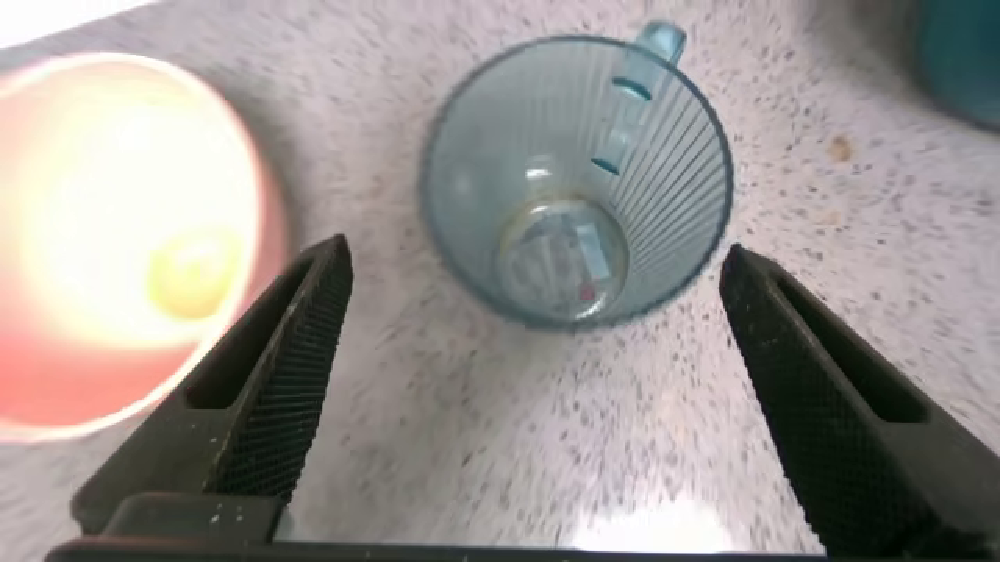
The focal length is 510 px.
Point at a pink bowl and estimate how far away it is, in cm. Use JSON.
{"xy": [133, 166], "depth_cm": 23.7}
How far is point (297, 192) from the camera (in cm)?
26.1
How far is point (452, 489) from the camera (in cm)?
22.7
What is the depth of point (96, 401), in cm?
19.3
